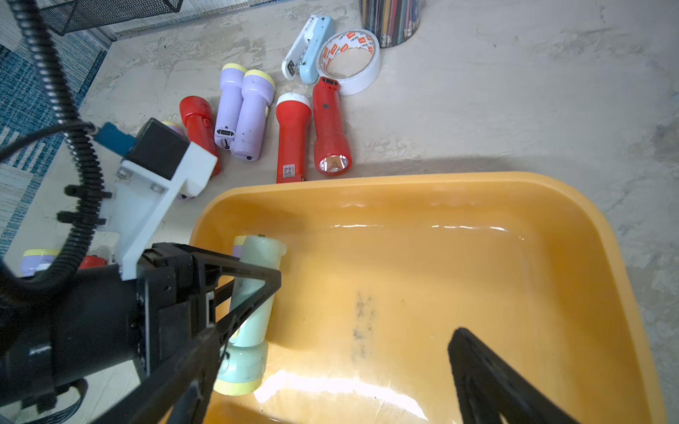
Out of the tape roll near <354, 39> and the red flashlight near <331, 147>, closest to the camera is the red flashlight.
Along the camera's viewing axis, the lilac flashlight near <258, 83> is 34.5 centimeters out.
